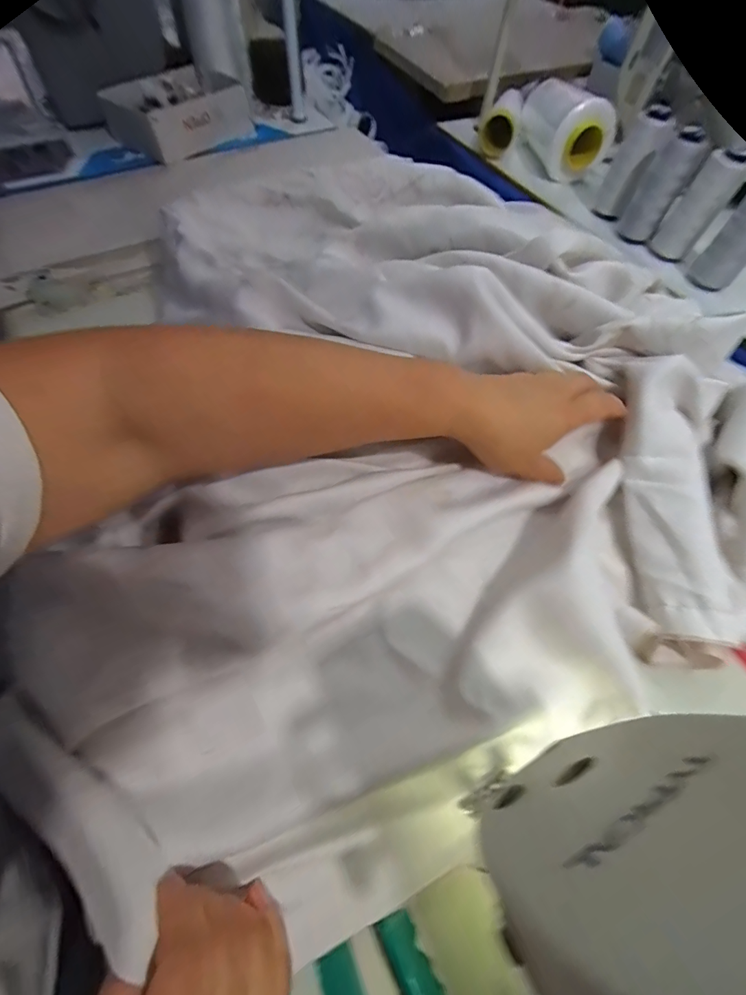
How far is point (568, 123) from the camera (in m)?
0.556
